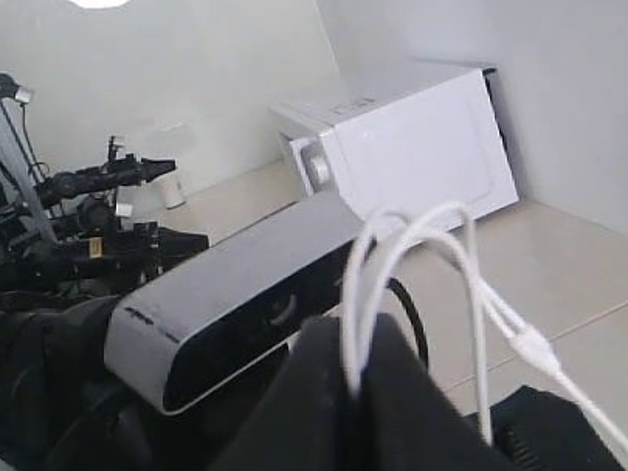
Which is the more distant of the point at (x=478, y=244) and the point at (x=152, y=155)? point at (x=152, y=155)
Is there a white microwave in this image? Yes or no? yes
